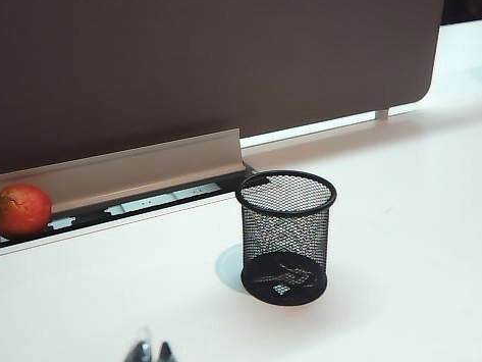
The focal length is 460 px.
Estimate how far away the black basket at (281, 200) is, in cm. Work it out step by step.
Real size ≈ 12.9 cm
Edges: (274, 303), (288, 170)
Size in pixels = √((288 − 274)² + (303 − 170)²) = 134 px
Distance from the camera = focal length × real size ÷ size in pixels = 460 × 12.9 ÷ 134 = 44.3 cm
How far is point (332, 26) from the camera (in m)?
0.74
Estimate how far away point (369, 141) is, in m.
0.78
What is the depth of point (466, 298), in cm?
42.0
